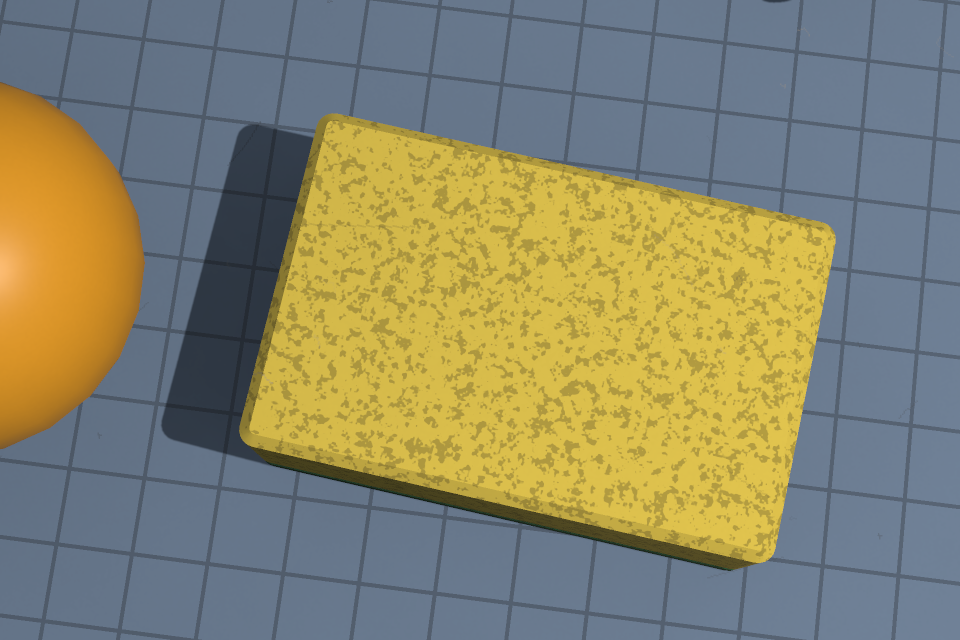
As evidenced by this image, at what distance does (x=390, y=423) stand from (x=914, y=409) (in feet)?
0.353

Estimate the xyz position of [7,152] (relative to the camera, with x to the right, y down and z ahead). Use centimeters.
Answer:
(-7.8, -2.8, 28.5)

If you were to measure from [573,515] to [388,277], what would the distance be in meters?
0.053

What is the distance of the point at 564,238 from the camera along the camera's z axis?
304 mm

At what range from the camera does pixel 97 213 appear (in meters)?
0.294

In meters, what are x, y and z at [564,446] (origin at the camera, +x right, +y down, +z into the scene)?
(0.015, 0.022, 0.298)

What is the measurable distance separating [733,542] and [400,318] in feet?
0.227

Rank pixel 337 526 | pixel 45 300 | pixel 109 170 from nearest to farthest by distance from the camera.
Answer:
1. pixel 45 300
2. pixel 109 170
3. pixel 337 526

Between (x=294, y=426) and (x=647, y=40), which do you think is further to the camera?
(x=647, y=40)

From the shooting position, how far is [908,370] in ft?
1.109

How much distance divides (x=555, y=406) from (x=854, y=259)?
0.080 metres

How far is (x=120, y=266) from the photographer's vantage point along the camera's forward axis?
29.9 cm

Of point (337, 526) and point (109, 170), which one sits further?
point (337, 526)

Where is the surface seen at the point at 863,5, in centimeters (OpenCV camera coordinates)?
(7.8, -6.4, 35.2)

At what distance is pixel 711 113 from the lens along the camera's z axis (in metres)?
0.347

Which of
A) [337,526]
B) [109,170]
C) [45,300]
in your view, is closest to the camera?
[45,300]

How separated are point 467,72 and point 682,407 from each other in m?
0.090

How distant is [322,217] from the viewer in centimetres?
30.5

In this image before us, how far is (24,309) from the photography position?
0.928 feet

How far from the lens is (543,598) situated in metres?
0.329

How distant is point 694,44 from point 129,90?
115mm

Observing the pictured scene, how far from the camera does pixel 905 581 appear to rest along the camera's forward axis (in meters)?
0.331

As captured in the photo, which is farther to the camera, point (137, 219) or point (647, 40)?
point (647, 40)
